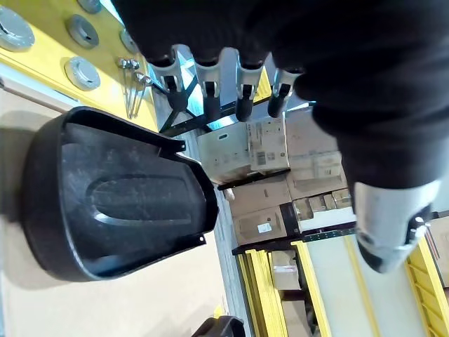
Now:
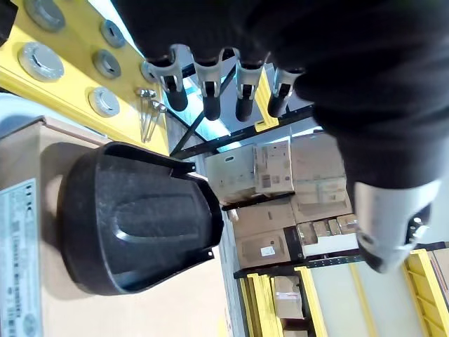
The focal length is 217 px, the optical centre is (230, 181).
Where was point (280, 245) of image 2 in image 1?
[277, 221]
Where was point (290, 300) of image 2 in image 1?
[287, 272]
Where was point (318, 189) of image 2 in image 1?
[313, 165]
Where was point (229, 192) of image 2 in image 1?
[224, 171]
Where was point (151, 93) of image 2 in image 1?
[134, 64]
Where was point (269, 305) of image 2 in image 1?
[267, 278]
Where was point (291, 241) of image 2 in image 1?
[287, 217]
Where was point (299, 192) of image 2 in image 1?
[295, 168]
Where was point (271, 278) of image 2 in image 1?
[269, 253]
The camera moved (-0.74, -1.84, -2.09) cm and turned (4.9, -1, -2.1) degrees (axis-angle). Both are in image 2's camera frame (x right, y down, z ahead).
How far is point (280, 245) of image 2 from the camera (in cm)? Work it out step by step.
Same point in image 1: (277, 221)
Lens distortion: small
Corrected for the turn = (277, 221) rotated by (-4.9, 1, 2.1) degrees = (280, 243)
Disparity in y = 243 - 245 = -2 px, too small to triangulate
Estimated depth ≈ 155.4 cm
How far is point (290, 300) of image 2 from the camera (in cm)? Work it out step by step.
Same point in image 1: (287, 272)
Lens distortion: small
Corrected for the turn = (287, 272) rotated by (-4.9, 1, 2.1) degrees = (290, 297)
Disparity in y = 297 - 300 = -3 px, too small to triangulate
Estimated depth ≈ 140.7 cm
